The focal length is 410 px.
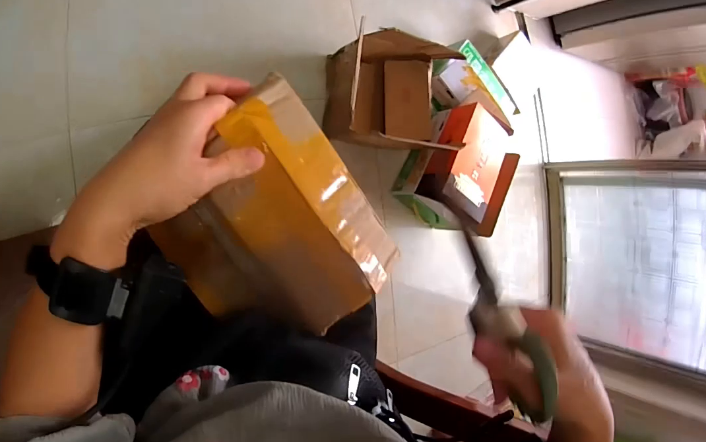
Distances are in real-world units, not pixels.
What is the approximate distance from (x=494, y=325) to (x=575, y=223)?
148.0 centimetres

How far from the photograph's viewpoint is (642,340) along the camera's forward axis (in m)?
1.242

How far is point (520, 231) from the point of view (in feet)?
5.260

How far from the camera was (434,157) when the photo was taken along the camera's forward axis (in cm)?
105.8

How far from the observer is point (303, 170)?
0.298 m

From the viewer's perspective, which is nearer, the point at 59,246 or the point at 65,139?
the point at 59,246

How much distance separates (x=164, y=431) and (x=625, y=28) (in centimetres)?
233.9

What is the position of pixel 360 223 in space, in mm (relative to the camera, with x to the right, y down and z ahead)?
(6, 2, 326)

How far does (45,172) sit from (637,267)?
183.5 centimetres

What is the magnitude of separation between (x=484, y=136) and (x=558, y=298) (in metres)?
0.942

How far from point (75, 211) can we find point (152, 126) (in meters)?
0.071

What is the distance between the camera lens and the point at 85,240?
0.624 ft

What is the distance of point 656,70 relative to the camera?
6.297 ft

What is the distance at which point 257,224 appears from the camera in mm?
289

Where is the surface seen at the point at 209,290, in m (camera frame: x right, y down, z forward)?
(-0.151, 0.072, 0.405)

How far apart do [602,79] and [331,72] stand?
1761 mm

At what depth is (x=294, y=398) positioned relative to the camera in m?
0.288

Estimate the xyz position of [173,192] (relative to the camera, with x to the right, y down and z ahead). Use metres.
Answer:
(-0.103, -0.018, 0.218)

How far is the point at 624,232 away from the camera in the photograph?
4.284 feet
